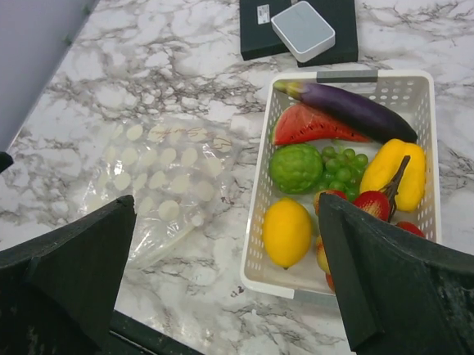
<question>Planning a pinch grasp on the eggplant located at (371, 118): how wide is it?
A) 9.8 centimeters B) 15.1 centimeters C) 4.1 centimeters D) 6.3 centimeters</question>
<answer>C</answer>
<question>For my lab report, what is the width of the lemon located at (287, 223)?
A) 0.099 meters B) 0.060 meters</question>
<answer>B</answer>
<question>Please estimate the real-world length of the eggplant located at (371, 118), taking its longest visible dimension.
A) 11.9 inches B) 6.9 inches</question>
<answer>B</answer>
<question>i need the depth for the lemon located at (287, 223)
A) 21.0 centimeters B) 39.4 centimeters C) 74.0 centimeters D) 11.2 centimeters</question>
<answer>B</answer>
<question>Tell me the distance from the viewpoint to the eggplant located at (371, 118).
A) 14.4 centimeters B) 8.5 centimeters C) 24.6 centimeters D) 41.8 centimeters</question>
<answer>D</answer>
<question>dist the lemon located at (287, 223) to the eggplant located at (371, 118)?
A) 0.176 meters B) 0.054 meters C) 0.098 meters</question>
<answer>A</answer>
